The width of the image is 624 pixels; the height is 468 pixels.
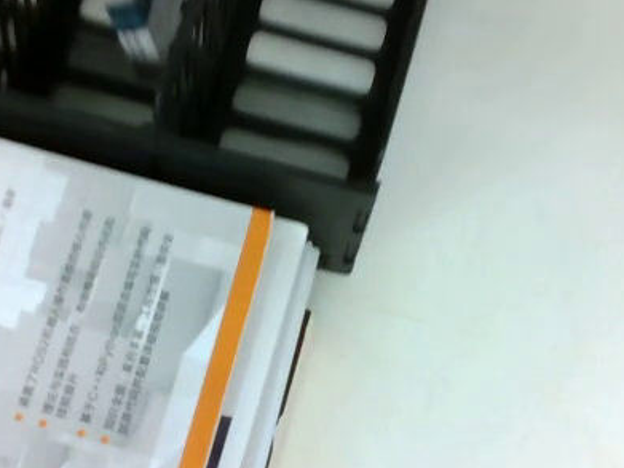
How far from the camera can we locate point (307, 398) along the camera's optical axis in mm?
419

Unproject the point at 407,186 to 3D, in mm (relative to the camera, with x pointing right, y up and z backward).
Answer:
(45, 22, -456)

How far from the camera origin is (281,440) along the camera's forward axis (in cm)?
41.1

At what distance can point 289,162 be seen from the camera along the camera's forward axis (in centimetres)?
45.7

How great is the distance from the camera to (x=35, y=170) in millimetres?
360

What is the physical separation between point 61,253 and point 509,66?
0.801 ft

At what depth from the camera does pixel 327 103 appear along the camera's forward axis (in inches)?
18.44

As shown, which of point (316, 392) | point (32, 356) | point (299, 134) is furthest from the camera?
point (299, 134)

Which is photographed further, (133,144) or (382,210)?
(382,210)

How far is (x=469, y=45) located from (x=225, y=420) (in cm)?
23.4

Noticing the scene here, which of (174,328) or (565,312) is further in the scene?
(565,312)

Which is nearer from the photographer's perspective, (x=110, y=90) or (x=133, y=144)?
(x=133, y=144)

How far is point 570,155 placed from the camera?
466 mm

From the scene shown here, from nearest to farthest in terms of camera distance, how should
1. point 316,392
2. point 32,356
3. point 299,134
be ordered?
point 32,356 → point 316,392 → point 299,134

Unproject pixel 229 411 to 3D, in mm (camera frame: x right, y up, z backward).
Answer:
(-31, -65, -354)

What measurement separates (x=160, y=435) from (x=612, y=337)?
0.705 ft

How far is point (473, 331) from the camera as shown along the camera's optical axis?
434 mm

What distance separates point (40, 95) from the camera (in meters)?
0.46

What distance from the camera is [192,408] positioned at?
1.106ft

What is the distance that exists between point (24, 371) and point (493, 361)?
204 mm

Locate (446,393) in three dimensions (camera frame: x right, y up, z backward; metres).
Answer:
(0.059, -0.070, -0.423)

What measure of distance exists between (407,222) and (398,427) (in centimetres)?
9.5

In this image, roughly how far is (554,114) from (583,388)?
0.13 metres
